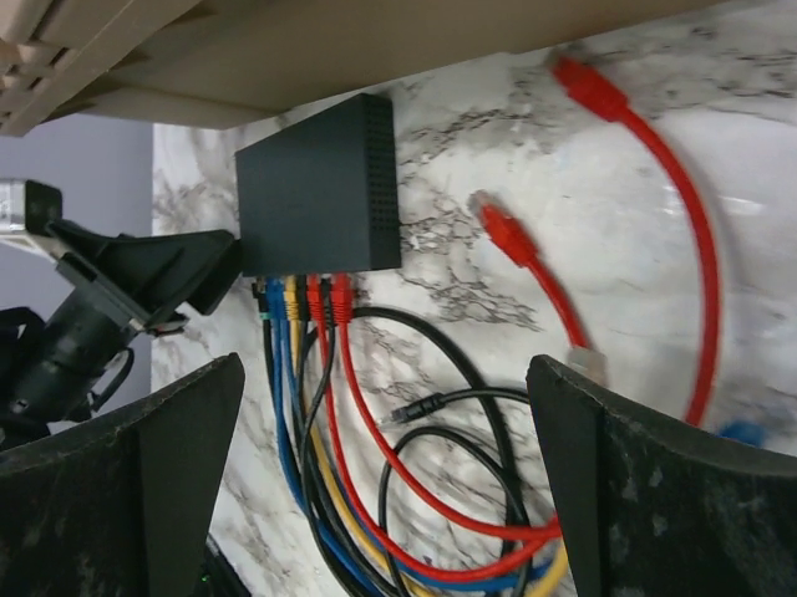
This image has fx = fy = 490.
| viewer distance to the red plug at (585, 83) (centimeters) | 20 |
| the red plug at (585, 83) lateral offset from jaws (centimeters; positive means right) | 8 |
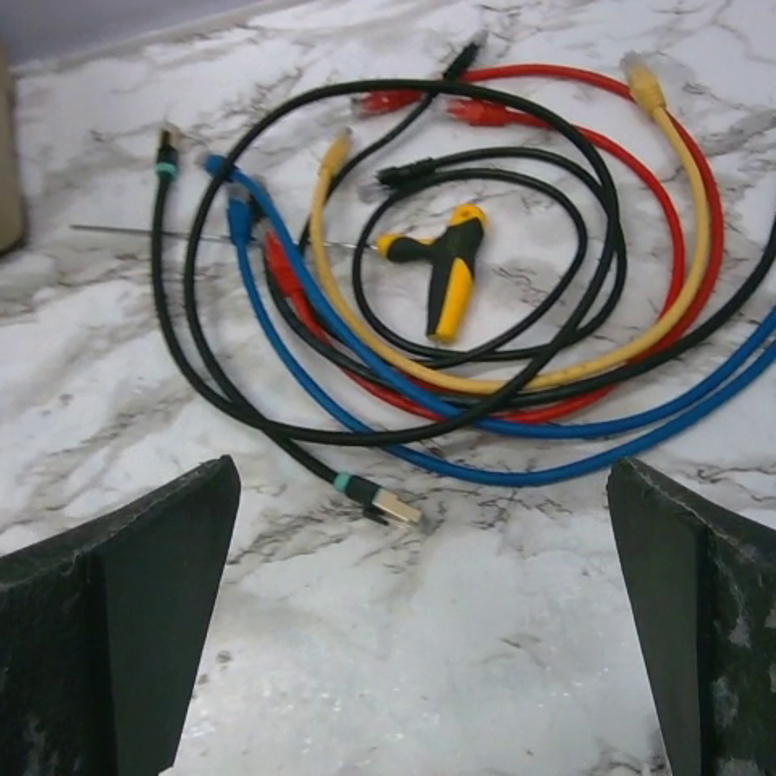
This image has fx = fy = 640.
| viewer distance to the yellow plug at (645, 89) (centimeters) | 35 |
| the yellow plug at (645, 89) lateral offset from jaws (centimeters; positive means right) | 12 |
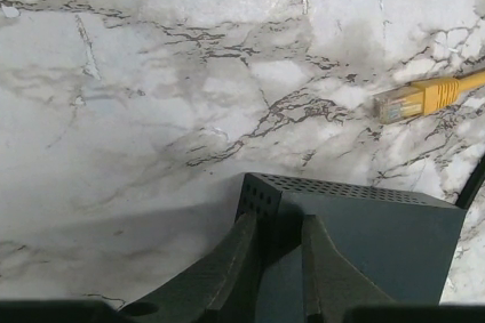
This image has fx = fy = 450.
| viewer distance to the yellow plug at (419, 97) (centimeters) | 19 |
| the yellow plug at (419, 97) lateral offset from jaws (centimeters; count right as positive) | 6 |
